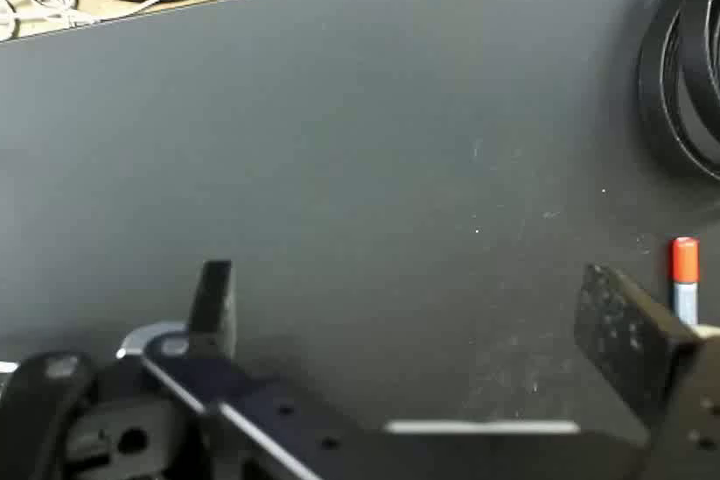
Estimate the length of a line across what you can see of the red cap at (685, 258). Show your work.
Real size ≈ 4.1 cm
Edges: (685, 237), (685, 283)
Size in pixels = 283 − 237 = 46 px
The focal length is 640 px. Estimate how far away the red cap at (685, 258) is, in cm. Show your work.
Distance from the camera = focal length × real size / size in pixels = 640 × 4.1 / 46 = 57.0 cm
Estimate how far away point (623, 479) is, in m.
0.09
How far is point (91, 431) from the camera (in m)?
0.10
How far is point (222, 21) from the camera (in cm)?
44.6
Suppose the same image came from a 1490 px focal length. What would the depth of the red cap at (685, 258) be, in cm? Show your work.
Distance from the camera = focal length × real size / size in pixels = 1490 × 4.1 / 46 = 132.8 cm
